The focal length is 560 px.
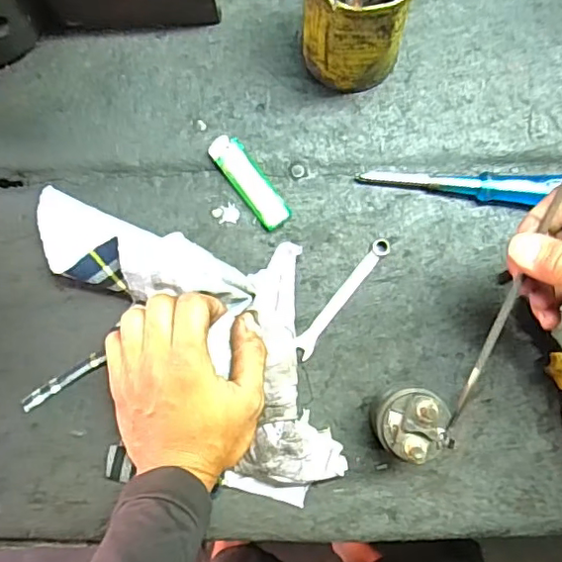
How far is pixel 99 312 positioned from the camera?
448 mm

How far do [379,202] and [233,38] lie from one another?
17.4 cm

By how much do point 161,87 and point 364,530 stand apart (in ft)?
1.232

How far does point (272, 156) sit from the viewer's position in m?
0.445

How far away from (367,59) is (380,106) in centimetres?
5.2

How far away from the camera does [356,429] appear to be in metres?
0.429

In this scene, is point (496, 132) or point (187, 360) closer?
point (187, 360)

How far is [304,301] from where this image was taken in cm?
43.5

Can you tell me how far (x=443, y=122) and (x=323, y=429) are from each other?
258 mm

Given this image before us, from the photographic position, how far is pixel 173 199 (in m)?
0.447

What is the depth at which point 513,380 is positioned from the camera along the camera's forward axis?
0.422m

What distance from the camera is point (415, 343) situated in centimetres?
43.2

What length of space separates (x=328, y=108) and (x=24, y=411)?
33.3 cm

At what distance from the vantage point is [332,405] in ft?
1.416

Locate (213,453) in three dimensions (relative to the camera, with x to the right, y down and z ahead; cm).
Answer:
(-4.5, 11.8, 38.2)

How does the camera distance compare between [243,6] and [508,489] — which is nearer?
[508,489]

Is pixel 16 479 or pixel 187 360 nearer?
pixel 187 360

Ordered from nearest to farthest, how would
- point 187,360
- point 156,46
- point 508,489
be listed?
point 187,360 < point 508,489 < point 156,46

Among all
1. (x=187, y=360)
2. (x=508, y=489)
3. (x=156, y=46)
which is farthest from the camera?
(x=156, y=46)

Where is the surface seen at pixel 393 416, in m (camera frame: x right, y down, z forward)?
(0.074, 0.089, 0.363)

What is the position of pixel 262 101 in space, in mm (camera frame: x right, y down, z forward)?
(-13, -140, 448)

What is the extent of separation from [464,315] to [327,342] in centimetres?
10.9

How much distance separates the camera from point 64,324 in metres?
0.449
